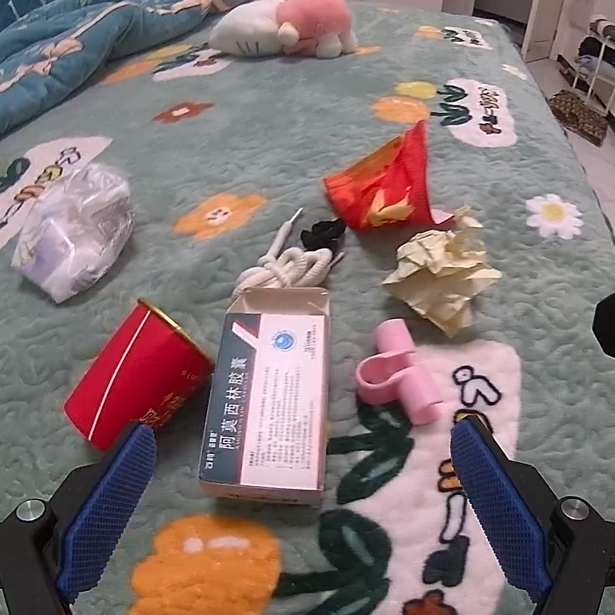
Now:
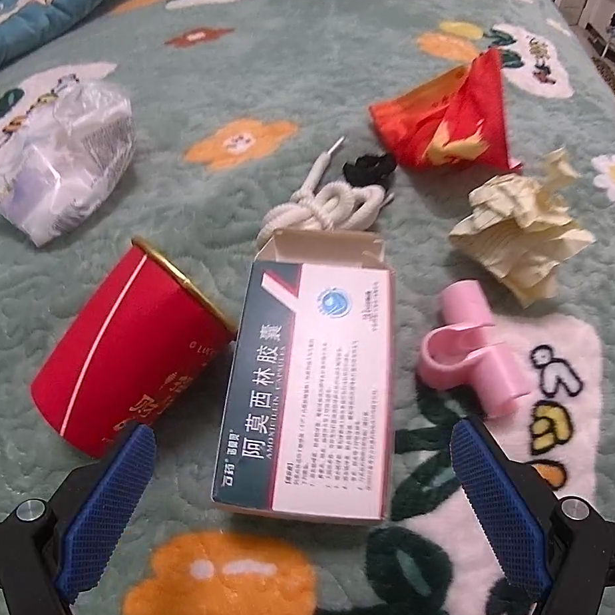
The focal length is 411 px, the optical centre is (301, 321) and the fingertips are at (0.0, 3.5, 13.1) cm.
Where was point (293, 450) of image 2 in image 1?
[254, 442]
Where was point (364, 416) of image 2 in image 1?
[304, 418]
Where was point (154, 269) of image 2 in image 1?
[155, 320]
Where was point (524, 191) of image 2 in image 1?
[437, 244]
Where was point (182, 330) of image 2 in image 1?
[176, 363]
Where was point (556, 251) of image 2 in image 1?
[466, 289]
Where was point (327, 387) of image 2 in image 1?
[278, 399]
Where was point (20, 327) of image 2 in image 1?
[46, 367]
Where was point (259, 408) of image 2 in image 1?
[231, 415]
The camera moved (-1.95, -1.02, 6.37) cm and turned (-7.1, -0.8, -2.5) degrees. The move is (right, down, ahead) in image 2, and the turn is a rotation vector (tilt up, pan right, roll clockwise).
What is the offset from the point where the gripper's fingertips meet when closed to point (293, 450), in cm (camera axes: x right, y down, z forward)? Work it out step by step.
In image 1: (254, 442)
Lens distortion: small
With the camera's turn undone = (254, 442) rotated by (7.1, 0.8, 2.5) degrees = (257, 386)
Shift in y = 386 − 450 = -64 px
Pixels from centre = 386 − 321 = 65 px
Depth = (focal length × move down − pixels from centre × move ahead) ÷ shift = (411 × (-1.02) − 65 × 6.37) ÷ (-64) = (-419.22 − 414.05) ÷ (-64) = -833.27 ÷ (-64) = 13.0 cm
Right of the camera = (x − centre x) × depth ÷ focal length = (293 − 301) × 13.0 ÷ 411 = -0.3 cm
Down from the camera = (y − centre y) × depth ÷ focal length = (450 − 321) × 13.0 ÷ 411 = 4.1 cm
Offset = (right, down, depth) − fingertips = (-0.3, 4.1, 13.0) − (0.0, 3.5, 13.1) = (-0.3, 0.6, -0.1) cm
Between the fingers? yes
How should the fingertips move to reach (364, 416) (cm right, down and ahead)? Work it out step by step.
In image 1: (304, 418)
Lens distortion: small
With the camera's turn undone = (304, 418) rotated by (7.1, 0.8, 2.5) degrees = (307, 366)
Shift in x = 307 − 364 = -57 px
Pixels from centre = 307 − 301 = 6 px
Depth = (focal length × move right − pixels from centre × move ahead) ÷ shift = (411 × (-1.95) − 6 × 6.37) ÷ (-57) = (-801.45 − 38.22) ÷ (-57) = -839.67 ÷ (-57) = 14.7 cm
Right of the camera = (x − centre x) × depth ÷ focal length = (364 − 301) × 14.7 ÷ 411 = 2.3 cm
Down from the camera = (y − centre y) × depth ÷ focal length = (416 − 321) × 14.7 ÷ 411 = 3.4 cm
Offset = (right, down, depth) − fingertips = (2.3, 3.4, 14.7) − (0.0, 3.5, 13.1) = (2.3, -0.1, 1.6) cm
Between the fingers? no
